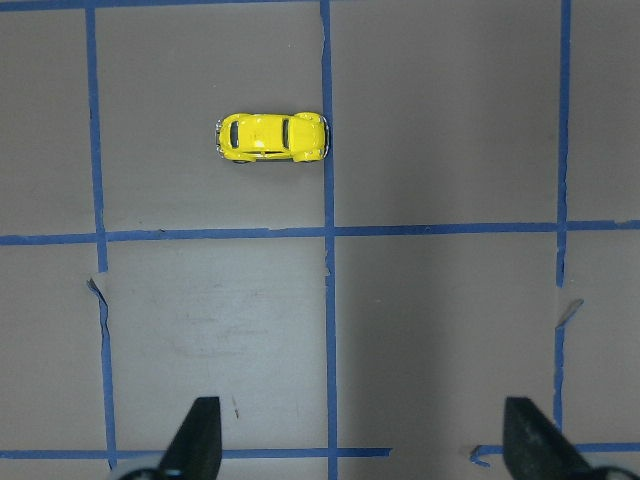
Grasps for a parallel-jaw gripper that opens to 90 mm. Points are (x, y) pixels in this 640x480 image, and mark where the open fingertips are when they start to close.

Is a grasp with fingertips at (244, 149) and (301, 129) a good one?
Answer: No

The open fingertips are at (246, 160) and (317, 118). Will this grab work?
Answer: No

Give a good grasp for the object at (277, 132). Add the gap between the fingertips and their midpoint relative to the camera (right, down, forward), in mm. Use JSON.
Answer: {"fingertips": [[272, 108], [272, 170]], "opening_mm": 62, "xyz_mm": [-53, -101, 470]}

